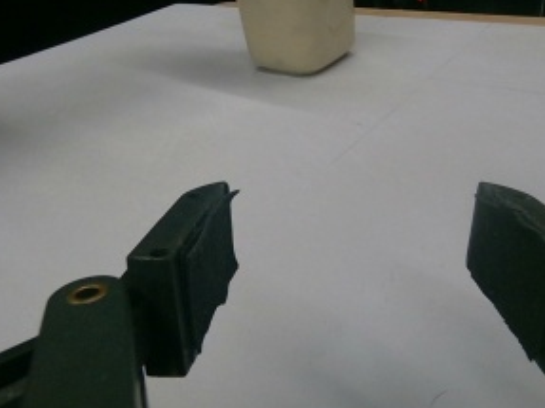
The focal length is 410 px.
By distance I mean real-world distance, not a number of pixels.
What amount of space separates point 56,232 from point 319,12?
0.242 m

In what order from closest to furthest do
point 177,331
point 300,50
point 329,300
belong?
point 177,331 < point 329,300 < point 300,50

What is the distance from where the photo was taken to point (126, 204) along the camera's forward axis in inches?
9.63

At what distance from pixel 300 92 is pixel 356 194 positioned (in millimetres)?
145

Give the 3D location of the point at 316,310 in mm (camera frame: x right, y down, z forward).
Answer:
(17, 42, 160)

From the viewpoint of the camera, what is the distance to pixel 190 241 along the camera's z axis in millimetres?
82

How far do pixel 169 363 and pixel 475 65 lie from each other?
1.068 ft

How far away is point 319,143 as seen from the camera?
25.8cm

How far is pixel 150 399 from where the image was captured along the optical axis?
14.6cm

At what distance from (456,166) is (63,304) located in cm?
19.9

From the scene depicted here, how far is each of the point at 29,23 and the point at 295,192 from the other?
0.991 meters

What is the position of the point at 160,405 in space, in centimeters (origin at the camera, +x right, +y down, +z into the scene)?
(-3.7, 6.8, 14.4)

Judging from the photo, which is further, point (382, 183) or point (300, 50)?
point (300, 50)

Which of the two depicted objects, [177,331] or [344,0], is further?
[344,0]

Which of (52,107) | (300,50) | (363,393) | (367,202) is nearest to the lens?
(363,393)

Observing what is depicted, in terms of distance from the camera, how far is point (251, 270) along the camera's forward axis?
0.184 metres

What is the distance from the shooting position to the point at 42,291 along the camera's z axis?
0.660ft

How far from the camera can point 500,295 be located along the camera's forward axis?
8.6 centimetres

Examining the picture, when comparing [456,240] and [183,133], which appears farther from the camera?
[183,133]

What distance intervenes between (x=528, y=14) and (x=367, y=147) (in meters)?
1.534

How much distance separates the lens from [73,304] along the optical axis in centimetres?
7.1

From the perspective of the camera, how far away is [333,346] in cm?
14.7

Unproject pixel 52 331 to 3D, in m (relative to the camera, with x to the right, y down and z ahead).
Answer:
(-0.033, 0.019, 0.065)
